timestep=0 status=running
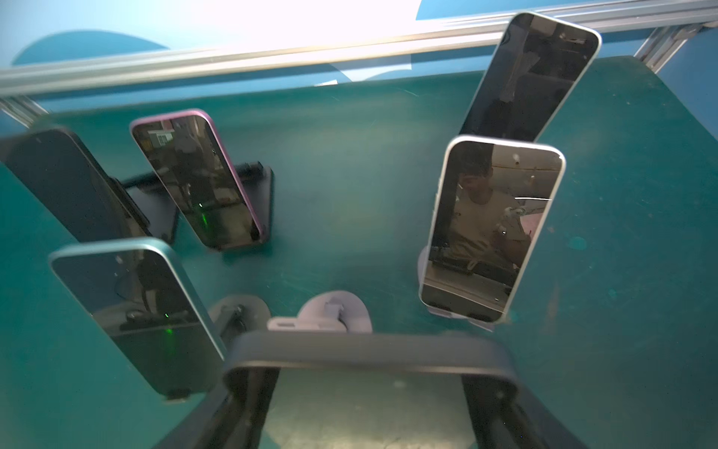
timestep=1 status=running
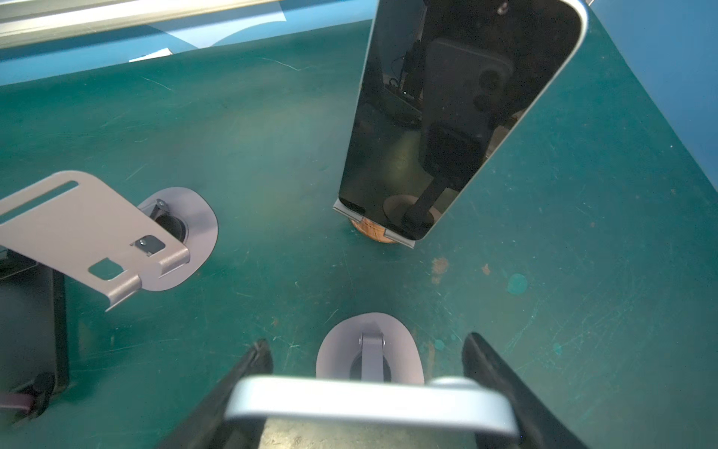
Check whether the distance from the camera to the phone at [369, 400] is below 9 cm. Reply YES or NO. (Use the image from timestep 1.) YES
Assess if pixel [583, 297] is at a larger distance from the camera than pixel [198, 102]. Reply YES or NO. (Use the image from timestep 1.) NO
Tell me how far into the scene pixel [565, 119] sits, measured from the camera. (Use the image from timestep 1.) I'd estimate 27.0 cm.
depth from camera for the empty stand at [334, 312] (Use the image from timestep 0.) Maybe 27.1 cm.
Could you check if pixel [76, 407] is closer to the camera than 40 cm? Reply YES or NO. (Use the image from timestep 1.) YES
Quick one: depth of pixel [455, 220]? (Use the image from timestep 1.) I'd estimate 23.5 cm.
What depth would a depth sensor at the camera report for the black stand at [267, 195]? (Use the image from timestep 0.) I'd say 35.1 cm.
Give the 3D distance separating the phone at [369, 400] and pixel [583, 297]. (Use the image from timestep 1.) Looks like 24.9 cm.
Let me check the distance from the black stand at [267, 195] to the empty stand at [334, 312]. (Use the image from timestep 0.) Around 17.8 cm.
